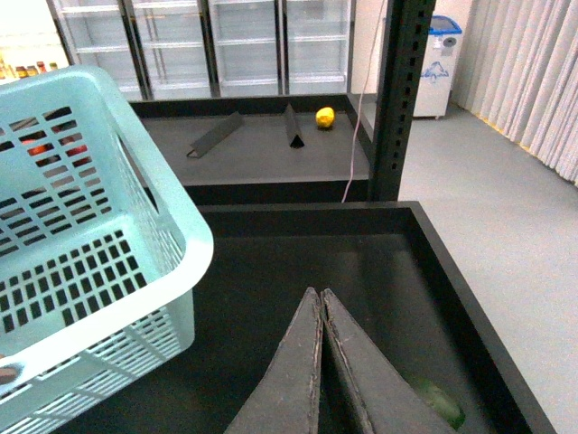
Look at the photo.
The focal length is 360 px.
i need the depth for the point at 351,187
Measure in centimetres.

It's roughly 85.0 centimetres from the lens.

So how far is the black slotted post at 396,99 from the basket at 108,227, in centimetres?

52.5 centimetres or so.

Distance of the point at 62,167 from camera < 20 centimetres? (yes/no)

no

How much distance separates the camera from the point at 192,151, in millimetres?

It's about 1155 millimetres away.

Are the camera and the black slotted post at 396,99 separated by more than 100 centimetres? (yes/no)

no

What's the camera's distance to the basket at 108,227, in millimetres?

Somewhere near 448 millimetres.

